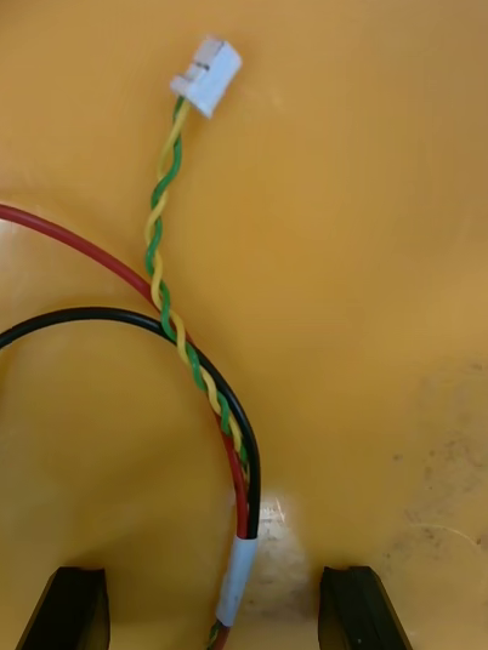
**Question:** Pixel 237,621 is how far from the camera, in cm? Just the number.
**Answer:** 10.1

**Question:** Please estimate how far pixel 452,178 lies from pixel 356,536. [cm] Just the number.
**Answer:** 6.8

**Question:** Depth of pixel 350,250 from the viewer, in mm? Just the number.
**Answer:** 74

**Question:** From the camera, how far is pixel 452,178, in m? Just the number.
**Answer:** 0.072

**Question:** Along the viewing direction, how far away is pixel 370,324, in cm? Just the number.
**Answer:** 7.9

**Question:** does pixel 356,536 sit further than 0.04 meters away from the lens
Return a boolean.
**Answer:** True

